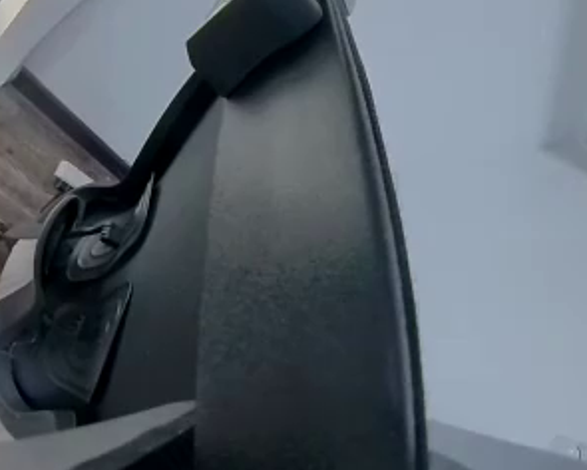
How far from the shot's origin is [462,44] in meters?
0.681

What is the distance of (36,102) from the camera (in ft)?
2.490

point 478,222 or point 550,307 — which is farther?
point 478,222

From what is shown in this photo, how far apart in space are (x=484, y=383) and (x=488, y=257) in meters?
0.340

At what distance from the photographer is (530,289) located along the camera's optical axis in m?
0.663

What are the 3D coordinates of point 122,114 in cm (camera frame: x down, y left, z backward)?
(-40.5, 55.3, -87.3)

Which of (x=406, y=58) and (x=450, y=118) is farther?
(x=450, y=118)

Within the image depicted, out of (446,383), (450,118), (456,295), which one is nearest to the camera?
(446,383)

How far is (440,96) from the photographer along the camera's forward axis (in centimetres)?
81.7

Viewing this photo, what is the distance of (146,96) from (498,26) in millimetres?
1009

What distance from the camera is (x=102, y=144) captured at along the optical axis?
94.4cm

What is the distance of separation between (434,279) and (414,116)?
0.499m

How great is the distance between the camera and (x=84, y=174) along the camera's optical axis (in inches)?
36.86

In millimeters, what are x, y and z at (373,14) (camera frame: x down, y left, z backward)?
(-532, -194, -638)

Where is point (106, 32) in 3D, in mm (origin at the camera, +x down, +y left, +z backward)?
(-550, 485, -643)

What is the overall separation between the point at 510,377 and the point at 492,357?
0.063 meters

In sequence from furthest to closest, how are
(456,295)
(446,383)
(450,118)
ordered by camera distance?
(450,118) → (456,295) → (446,383)

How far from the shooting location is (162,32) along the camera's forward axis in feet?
2.230

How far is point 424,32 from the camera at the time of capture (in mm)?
666

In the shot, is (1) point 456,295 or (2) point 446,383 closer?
(2) point 446,383

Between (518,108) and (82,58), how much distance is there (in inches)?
52.25

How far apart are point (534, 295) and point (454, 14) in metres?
0.728

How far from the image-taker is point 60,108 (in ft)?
2.621
